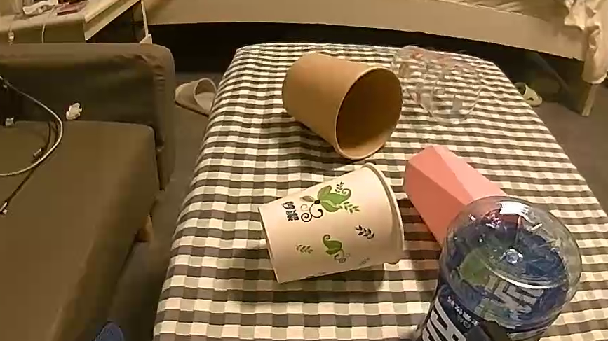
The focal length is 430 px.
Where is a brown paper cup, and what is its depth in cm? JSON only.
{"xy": [334, 101], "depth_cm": 35.3}
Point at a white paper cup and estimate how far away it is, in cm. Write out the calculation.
Pixel: (338, 225)
Edges: (266, 240), (398, 209)
Size in pixels = sqrt((398 - 266)^2 + (240 - 209)^2) = 136 px
True size: about 8.3 cm
Distance from the camera = focal length * true size / size in pixels = 430 * 8.3 / 136 = 26.2 cm
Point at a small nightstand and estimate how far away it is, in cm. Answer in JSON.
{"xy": [77, 26], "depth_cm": 93.6}
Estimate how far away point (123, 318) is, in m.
0.85
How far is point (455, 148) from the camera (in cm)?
41.9
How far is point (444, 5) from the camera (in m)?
1.35
